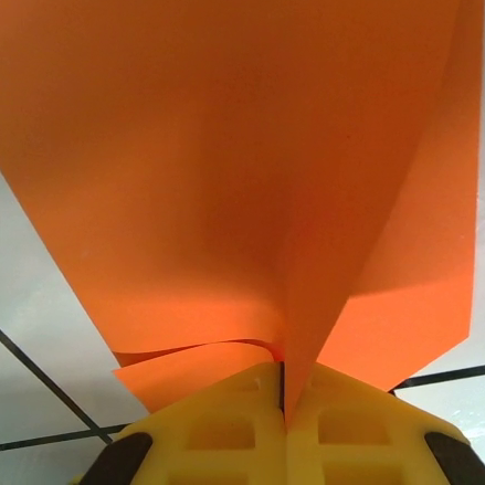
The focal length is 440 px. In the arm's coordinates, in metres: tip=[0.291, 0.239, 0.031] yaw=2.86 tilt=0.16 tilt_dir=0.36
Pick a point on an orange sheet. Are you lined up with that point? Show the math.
Orange sheet: pixel (206, 126)
Where the gripper would land: (294, 320)
Offset right in the picture ≈ -0.018 m
Offset up in the picture ≈ 0.049 m
Picture right, in the arm's axes = (cos(yaw), sin(yaw)) = (cos(2.86), sin(2.86)) = (-0.961, 0.278)
Picture up, in the arm's axes = (-sin(yaw), cos(yaw)) = (-0.278, -0.961)
Move = offset right × picture right + offset up × picture up = -0.018 × (-0.961, 0.278) + 0.049 × (-0.278, -0.961) = (0.004, -0.052) m
Goal = tip + move = (0.291, 0.239) + (0.004, -0.052) = (0.295, 0.187) m
Length of the move = √(0.004² + (-0.052)²) = 0.052 m
Lined up (within 0.02 m)? 0.052 ≥ 0.02, so no
